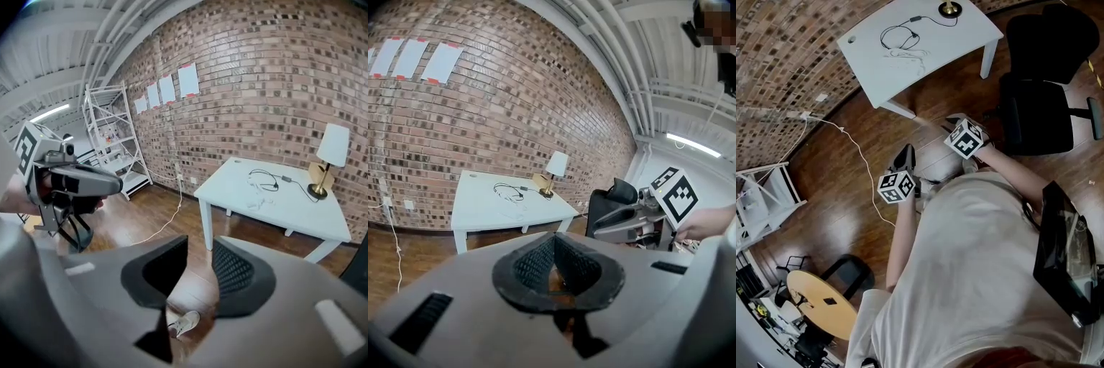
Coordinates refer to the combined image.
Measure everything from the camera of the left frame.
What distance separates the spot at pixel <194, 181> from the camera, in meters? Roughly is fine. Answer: 1.4 metres
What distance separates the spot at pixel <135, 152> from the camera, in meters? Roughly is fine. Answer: 2.1 metres
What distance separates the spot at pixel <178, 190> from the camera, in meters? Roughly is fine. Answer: 1.8 metres
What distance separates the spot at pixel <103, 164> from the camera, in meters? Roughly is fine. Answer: 2.2 metres
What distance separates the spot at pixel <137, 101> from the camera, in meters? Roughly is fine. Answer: 1.4 metres
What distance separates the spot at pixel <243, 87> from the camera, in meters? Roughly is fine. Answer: 0.6 metres
